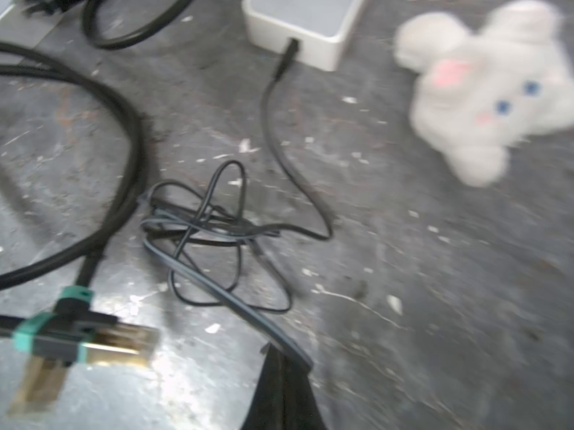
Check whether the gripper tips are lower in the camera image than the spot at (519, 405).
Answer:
no
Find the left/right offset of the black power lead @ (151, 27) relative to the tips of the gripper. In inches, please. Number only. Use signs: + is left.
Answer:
3.3
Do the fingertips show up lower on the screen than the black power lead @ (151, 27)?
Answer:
yes
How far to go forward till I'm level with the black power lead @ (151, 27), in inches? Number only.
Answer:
5.2
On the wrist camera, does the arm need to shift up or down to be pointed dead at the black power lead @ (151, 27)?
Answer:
up
